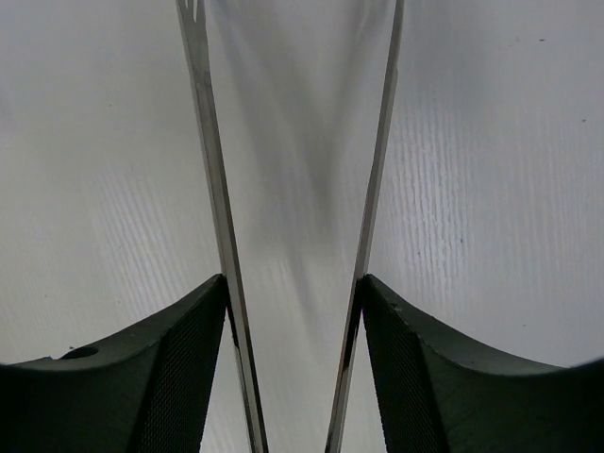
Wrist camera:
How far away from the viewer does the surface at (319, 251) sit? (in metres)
0.206
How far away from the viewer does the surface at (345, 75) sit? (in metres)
0.184
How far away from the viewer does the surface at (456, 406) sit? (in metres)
0.064
